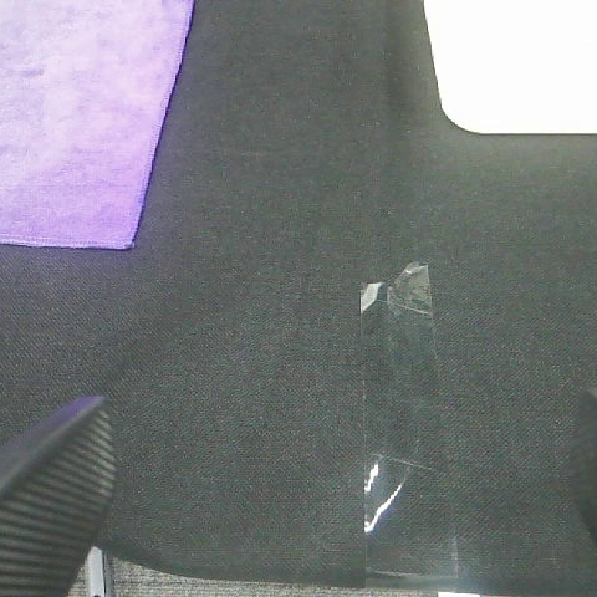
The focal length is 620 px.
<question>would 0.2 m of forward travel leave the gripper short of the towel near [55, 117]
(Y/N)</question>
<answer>Y.</answer>
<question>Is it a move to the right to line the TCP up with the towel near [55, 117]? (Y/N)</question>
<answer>N.</answer>
